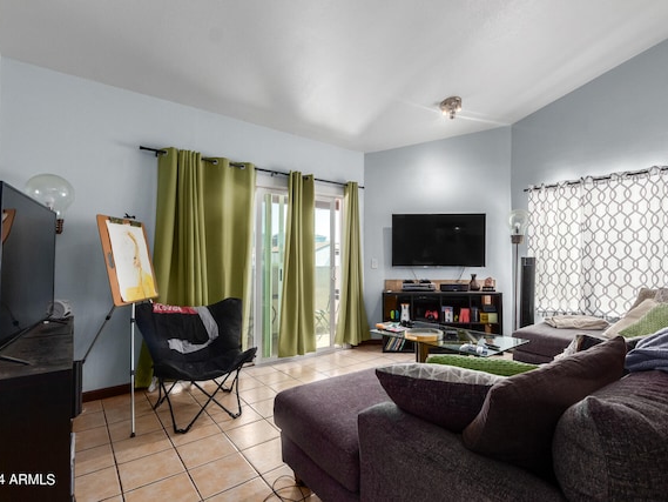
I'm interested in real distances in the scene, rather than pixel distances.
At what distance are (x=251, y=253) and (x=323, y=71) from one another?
1.90m

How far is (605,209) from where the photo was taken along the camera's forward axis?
3.56 metres

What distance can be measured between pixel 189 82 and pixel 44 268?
1.87m

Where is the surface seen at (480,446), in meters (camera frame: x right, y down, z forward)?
(0.38, 0.51, 0.88)

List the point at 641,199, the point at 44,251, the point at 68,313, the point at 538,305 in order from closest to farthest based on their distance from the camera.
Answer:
the point at 44,251 → the point at 68,313 → the point at 641,199 → the point at 538,305

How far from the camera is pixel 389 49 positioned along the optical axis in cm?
266

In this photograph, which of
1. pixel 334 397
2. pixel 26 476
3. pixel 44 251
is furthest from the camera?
pixel 44 251

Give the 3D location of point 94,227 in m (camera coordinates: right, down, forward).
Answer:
(-2.01, -0.20, 3.01)

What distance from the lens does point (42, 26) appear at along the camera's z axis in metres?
2.35

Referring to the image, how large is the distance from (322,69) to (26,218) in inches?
89.1

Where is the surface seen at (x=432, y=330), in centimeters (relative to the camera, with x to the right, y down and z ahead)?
(87, 70, 301)

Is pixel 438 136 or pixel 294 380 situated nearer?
pixel 294 380

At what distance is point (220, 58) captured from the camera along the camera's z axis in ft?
8.84

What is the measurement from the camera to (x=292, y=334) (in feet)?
13.2

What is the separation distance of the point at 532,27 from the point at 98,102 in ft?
11.8

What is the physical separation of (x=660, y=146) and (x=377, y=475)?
404cm

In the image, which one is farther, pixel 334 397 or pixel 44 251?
pixel 44 251

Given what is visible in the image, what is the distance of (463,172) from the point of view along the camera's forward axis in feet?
15.3

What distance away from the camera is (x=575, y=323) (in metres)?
3.24

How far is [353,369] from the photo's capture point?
376 cm

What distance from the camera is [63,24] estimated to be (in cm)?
233

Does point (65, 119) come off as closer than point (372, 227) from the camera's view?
Yes

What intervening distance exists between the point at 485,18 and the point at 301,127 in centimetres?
214
